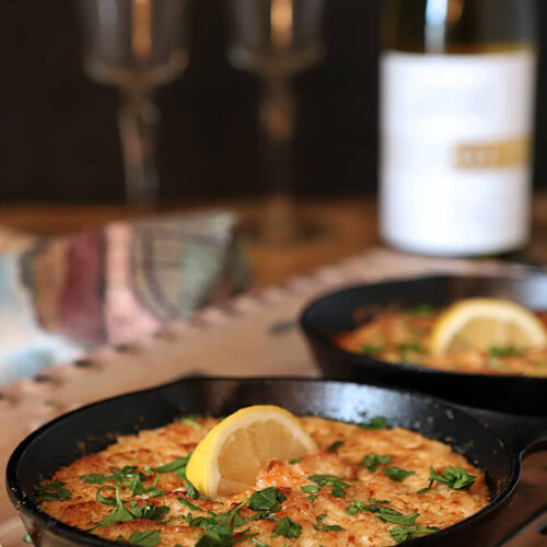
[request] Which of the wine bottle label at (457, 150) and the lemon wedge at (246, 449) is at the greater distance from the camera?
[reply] the wine bottle label
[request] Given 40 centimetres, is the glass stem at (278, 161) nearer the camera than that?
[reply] no
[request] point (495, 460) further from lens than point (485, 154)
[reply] no
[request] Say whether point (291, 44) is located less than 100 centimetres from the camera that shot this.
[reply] yes
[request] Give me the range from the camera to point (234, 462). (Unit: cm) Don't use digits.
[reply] fifty-five centimetres
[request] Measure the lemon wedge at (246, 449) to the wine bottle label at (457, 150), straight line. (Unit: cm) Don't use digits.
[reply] twenty-nine centimetres
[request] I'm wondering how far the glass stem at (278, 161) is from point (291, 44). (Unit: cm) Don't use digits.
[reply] ten centimetres
